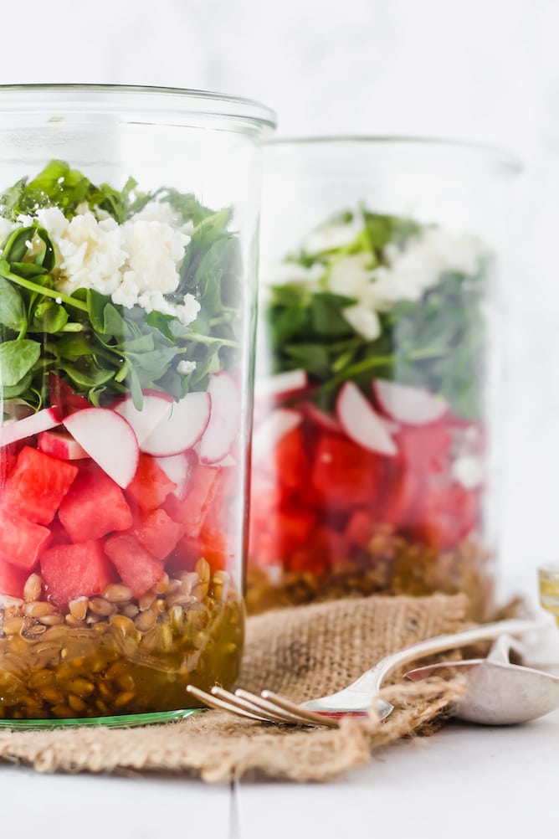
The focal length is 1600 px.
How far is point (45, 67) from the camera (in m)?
0.670
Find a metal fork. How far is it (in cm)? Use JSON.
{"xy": [355, 692], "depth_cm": 44.5}
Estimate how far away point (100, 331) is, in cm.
41.9
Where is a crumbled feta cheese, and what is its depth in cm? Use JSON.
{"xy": [120, 256], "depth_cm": 41.9}
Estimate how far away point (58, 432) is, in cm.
42.1
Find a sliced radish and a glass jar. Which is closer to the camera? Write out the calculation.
Sliced radish: pixel (220, 419), depth ≈ 44.8 cm
Glass jar: pixel (378, 368), depth ≈ 54.5 cm
Depths: 44.8 < 54.5
Closer to the camera: sliced radish
